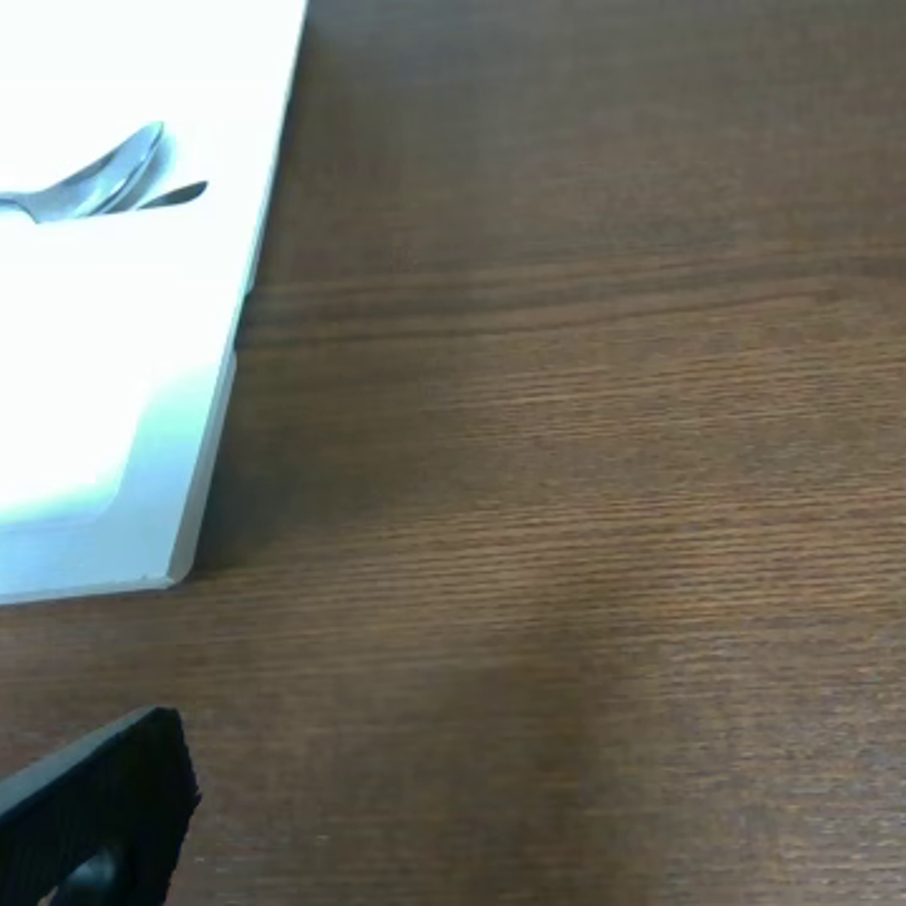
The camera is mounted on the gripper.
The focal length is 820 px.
Input: The metal spoon @ 84,197, left or right of the fingertips, and how much? Answer in a sentence.
Output: The TCP must translate sideways to align with the metal spoon @ 84,197, by 18.0 cm left.
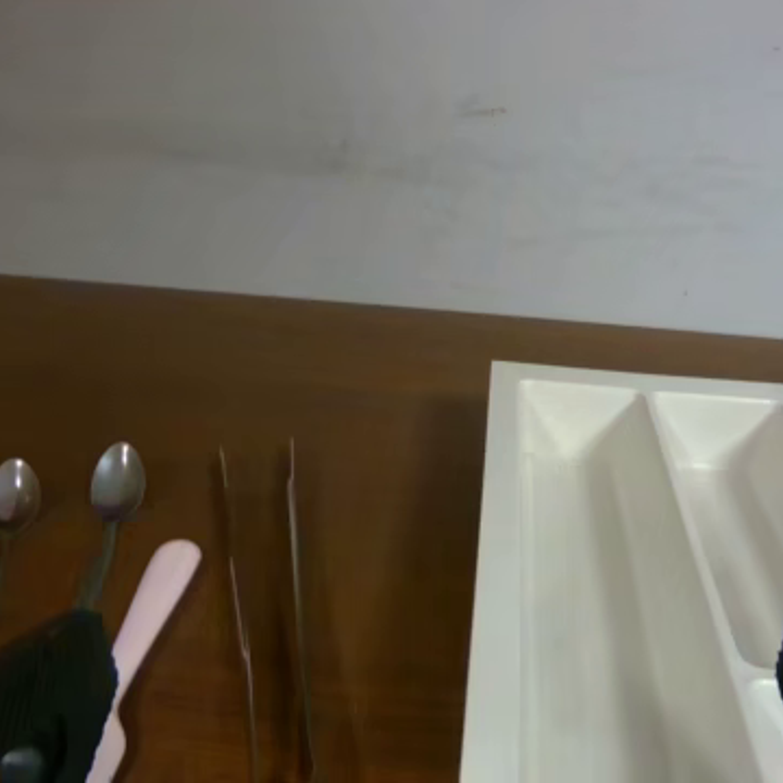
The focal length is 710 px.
Input: The white plastic spoon @ 172,566, left or right of the fingertips, and how much? Answer in a sentence.
Output: The TCP must translate sideways to align with the white plastic spoon @ 172,566, by 13.3 cm left.
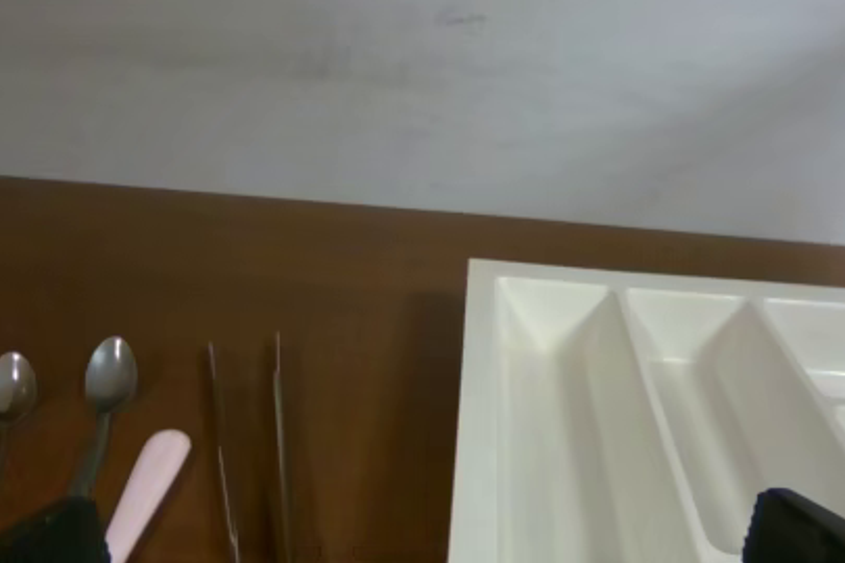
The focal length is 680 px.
Input: The metal spoon @ 111,368, left or right of the fingertips, and how much? Answer in a sentence.
Output: The TCP must translate sideways to align with the metal spoon @ 111,368, by 17.7 cm left.
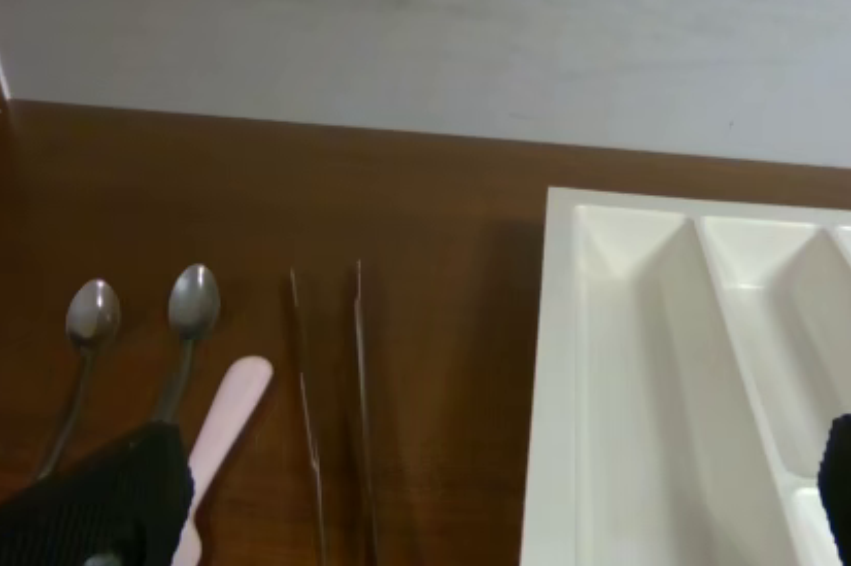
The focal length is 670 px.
Input: The metal spoon @ 194,295, left or right of the fingertips, and how much? Answer in a sentence.
Output: The TCP must translate sideways to align with the metal spoon @ 194,295, by 17.7 cm left.
